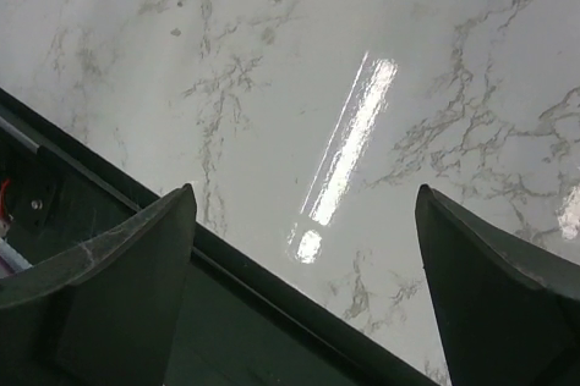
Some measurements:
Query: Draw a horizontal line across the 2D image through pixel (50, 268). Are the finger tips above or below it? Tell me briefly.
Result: In the 2D image, the finger tips are above pixel (50, 268).
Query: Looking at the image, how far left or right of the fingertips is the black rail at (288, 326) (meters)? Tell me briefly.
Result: Maybe 0.015 meters left.
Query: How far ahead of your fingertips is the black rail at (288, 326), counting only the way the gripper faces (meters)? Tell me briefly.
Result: The black rail at (288, 326) is 0.046 meters ahead.
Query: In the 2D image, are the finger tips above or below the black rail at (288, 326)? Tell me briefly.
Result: The finger tips appear above the black rail at (288, 326) in the 2D image.
